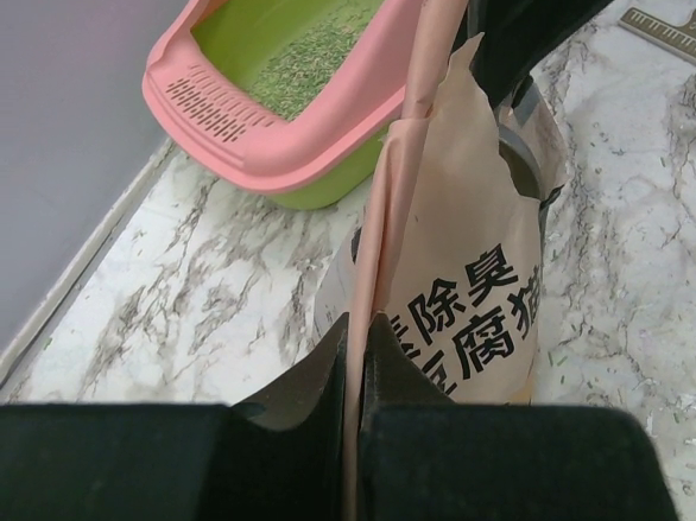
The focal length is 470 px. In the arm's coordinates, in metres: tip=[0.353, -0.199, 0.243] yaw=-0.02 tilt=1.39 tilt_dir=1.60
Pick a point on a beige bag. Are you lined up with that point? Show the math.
Beige bag: pixel (457, 288)
Going straight down, the gripper lands at: (450, 435)
Gap right in the image ≈ 0.029 m
Gap up in the image ≈ 0.022 m
Image right, in the arm's axes = (cos(yaw), sin(yaw)) = (cos(-0.02), sin(-0.02)) = (1.000, -0.020)
Image up, in the arm's axes = (-sin(yaw), cos(yaw)) = (0.020, 1.000)
Move = gap right · image right + gap up · image up = 0.029 · (1.000, -0.020) + 0.022 · (0.020, 1.000) = (0.029, 0.021) m
Goal = tip + move = (0.353, -0.199) + (0.029, 0.021) = (0.382, -0.178) m
Length of the move = √(0.029² + 0.021²) = 0.036 m
Lined up (within 0.02 m)? 0.036 ≥ 0.02, so no
